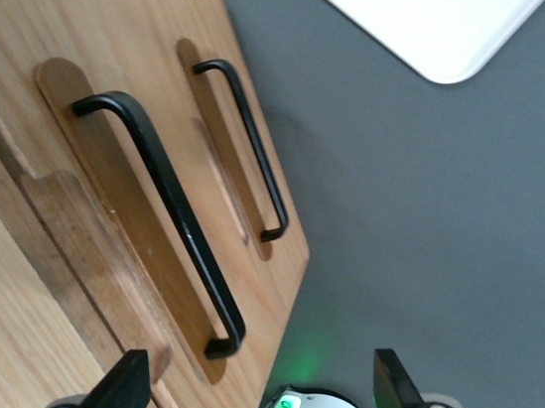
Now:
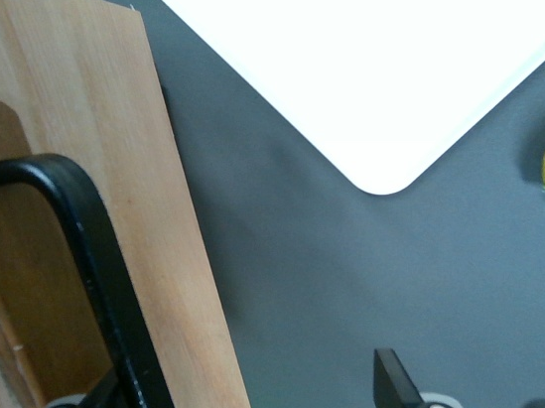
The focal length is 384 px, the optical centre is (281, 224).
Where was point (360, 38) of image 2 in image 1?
out of view
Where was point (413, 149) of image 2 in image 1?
[480, 36]
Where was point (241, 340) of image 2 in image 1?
[319, 245]
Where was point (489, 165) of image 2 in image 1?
out of view
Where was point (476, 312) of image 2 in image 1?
[537, 182]
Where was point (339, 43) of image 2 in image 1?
out of view
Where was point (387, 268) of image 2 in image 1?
[455, 154]
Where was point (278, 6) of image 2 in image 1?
out of view
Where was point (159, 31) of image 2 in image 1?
out of view
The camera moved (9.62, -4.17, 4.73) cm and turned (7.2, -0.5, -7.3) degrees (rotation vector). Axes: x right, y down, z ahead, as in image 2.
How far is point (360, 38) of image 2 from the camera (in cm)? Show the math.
Same point in image 1: out of view, so can't triangulate
Depth ≈ 31.2 cm
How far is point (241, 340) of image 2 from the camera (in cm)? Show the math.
Same point in image 1: (319, 245)
Lens distortion: small
With the camera's turn undone = (319, 245) rotated by (-7.2, 0.5, 7.3) degrees = (317, 299)
Parallax in x = 317 - 241 = 76 px
Pixels from centre = 317 - 281 = 36 px
Depth = (focal length × move right - pixels from centre × move ahead) / parallax = (384 × 9.62 - 36 × 4.73) / 76 = (3694.08 - 170.28) / 76 = 3523.8 / 76 = 46.4 cm
